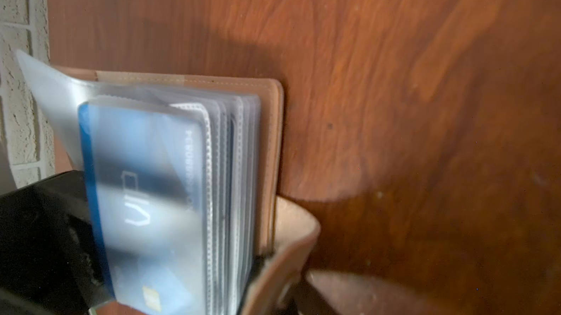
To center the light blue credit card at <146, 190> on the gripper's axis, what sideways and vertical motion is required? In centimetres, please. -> left by 4.2 cm; up by 3.5 cm
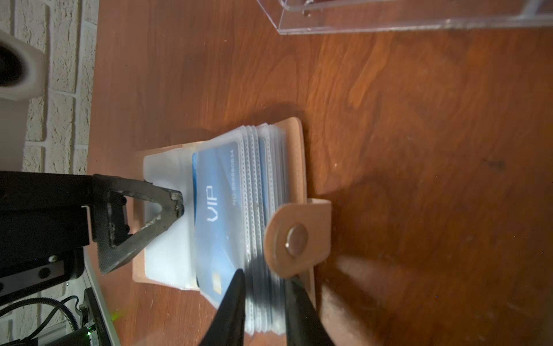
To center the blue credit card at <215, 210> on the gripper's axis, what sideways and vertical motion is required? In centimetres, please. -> left by 3.0 cm; up by 2.1 cm
